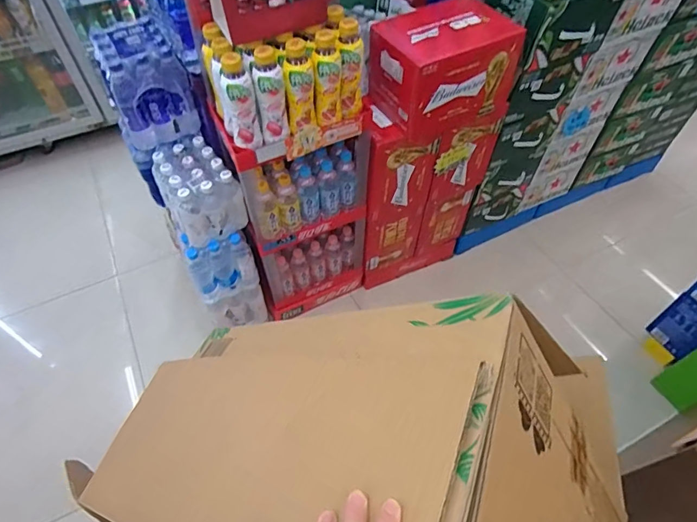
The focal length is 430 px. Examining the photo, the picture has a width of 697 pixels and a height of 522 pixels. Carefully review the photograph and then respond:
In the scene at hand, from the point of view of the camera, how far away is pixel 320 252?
1.404 metres

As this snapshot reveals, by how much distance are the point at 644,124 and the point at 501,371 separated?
5.695ft

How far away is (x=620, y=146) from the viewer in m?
1.710

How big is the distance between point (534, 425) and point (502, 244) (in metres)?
1.441

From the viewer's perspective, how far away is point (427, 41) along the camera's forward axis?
1022 millimetres

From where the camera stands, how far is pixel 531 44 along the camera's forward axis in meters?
1.081

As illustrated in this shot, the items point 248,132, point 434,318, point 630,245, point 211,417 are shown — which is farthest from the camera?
point 630,245

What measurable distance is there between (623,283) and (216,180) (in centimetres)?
237.1

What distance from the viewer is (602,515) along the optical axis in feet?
1.684

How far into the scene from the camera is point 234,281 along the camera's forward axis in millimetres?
1253

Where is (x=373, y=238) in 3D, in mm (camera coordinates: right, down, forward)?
(80, -76, 1422)

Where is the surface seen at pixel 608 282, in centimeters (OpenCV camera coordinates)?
(148.5, 11.9, 256.2)

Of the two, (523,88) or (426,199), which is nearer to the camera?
(523,88)

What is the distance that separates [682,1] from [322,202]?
1.159 metres

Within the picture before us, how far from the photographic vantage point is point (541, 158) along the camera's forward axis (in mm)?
1528

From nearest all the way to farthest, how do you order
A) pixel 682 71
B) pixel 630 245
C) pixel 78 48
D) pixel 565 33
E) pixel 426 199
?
pixel 565 33, pixel 426 199, pixel 682 71, pixel 78 48, pixel 630 245

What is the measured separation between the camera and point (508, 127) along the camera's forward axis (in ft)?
4.248

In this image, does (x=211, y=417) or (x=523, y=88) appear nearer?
(x=211, y=417)

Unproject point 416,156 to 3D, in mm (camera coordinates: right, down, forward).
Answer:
(186, -292, 1199)

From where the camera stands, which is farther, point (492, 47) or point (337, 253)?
point (337, 253)

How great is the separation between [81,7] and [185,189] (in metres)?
1.492

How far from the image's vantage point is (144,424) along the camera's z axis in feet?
2.045

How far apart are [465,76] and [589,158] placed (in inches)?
36.83
